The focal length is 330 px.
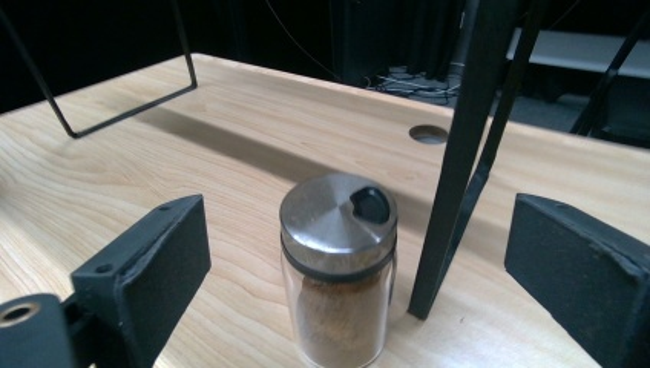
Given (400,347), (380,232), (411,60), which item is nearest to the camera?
(380,232)

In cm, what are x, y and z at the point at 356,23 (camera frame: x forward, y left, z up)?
(157.0, -15.1, 75.7)

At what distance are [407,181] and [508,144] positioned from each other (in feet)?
0.418

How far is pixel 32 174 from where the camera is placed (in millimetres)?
323

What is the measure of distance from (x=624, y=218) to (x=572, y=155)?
88mm

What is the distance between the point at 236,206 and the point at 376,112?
8.44 inches

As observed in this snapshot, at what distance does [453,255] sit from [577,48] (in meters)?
1.800

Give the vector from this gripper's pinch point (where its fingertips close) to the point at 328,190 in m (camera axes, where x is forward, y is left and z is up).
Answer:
(0.021, 0.007, 0.004)

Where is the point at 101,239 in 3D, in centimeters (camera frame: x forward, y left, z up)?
(25.2, 17.0, -4.3)

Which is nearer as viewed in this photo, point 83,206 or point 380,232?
point 380,232

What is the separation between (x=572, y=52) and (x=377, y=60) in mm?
938

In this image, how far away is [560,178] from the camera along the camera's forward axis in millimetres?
294

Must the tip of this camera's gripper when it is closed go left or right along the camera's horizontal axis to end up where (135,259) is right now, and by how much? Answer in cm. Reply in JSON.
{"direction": "left", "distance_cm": 4.5}

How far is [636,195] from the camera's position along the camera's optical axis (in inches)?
10.71

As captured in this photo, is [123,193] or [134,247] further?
[123,193]

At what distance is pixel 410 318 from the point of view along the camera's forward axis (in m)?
0.195

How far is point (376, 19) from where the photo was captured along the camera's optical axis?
1.747 meters

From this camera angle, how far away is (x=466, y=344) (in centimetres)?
18.2

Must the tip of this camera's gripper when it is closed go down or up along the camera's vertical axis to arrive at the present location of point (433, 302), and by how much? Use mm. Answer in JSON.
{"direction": "down", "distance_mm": 62}

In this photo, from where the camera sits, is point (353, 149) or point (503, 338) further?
point (353, 149)

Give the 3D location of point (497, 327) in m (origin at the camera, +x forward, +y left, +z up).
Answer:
(0.189, -0.099, -0.082)

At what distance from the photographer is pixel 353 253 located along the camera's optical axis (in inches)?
4.45

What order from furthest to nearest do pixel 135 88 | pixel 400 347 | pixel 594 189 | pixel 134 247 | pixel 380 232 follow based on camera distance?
pixel 135 88, pixel 594 189, pixel 400 347, pixel 380 232, pixel 134 247

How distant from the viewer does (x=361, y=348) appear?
15.5cm

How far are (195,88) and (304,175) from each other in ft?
0.909

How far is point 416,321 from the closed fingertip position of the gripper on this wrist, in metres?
0.118

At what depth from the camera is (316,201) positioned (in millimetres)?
129
